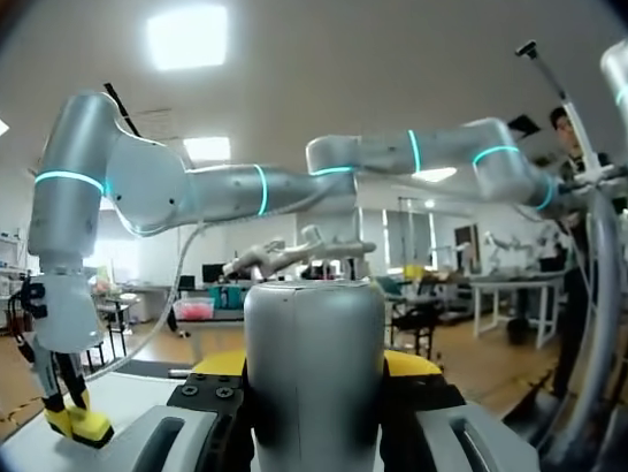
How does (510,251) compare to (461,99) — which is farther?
(510,251)

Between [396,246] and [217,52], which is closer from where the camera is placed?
[217,52]

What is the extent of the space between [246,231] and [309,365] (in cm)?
458.1

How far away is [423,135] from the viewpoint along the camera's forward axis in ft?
1.52

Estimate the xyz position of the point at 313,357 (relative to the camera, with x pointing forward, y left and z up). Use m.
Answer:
(0.067, 0.000, -0.036)

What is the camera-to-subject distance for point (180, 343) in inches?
111.17

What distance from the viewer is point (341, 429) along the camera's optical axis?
0.208ft

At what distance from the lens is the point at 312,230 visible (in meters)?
1.47

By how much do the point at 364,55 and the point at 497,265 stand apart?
123.71 inches

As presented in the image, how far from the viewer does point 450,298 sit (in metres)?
3.94

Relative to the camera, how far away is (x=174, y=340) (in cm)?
293.9

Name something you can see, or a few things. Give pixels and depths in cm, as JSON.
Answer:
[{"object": "probe", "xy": [315, 379], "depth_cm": 6.6}]

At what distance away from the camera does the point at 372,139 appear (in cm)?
49.6

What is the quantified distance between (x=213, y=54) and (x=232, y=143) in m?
1.58

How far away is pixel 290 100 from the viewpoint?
7.242 feet

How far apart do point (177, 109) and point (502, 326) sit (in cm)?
505.5

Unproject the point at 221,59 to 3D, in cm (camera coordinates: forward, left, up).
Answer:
(145.0, 73.6, 140.3)

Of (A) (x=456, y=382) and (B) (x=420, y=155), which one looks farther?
(A) (x=456, y=382)
